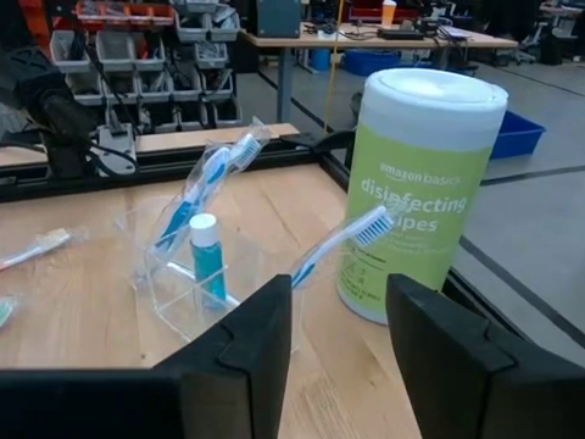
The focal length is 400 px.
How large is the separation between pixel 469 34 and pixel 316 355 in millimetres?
2818

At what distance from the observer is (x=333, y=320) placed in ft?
1.23

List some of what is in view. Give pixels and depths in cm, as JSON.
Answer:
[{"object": "small upright blue tube", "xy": [207, 259], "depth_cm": 33.6}]

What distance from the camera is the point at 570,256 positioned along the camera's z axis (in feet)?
6.22

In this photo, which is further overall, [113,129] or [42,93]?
[113,129]

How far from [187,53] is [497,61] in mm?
4675

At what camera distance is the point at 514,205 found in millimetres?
2286

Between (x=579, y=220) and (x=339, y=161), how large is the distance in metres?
2.17

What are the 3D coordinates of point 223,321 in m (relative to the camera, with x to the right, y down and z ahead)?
(-0.013, 0.019, 0.075)

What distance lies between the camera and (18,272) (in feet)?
1.34

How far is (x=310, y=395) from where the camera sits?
30.9 cm

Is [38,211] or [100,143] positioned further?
[100,143]

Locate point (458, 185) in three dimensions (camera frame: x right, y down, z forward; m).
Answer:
(0.122, -0.024, 0.285)

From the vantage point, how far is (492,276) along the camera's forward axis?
174.8cm

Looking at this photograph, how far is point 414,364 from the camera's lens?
8.5 cm

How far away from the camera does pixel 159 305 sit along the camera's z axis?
1.245 ft

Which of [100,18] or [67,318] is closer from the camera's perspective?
[67,318]

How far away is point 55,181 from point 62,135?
0.06 m
